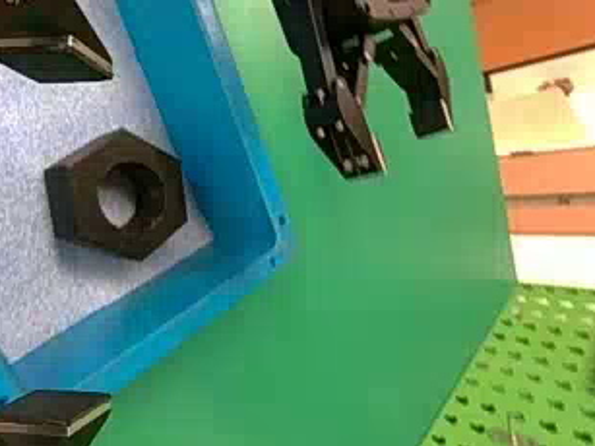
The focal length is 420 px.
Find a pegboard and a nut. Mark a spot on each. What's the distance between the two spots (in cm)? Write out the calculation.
Pegboard: pixel (592, 384), depth ≈ 73.1 cm
Nut: pixel (119, 154), depth ≈ 30.0 cm
Offset in the image plane ≈ 70.6 cm
Depth offset = 73.1 - 30.0 = 43.1 cm
Distance = √(offset in the image plane² + depth offset²) = √(70.6² + 43.1²) = 82.7 cm
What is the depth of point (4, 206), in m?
0.289
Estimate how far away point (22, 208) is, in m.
0.296
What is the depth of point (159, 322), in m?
0.287
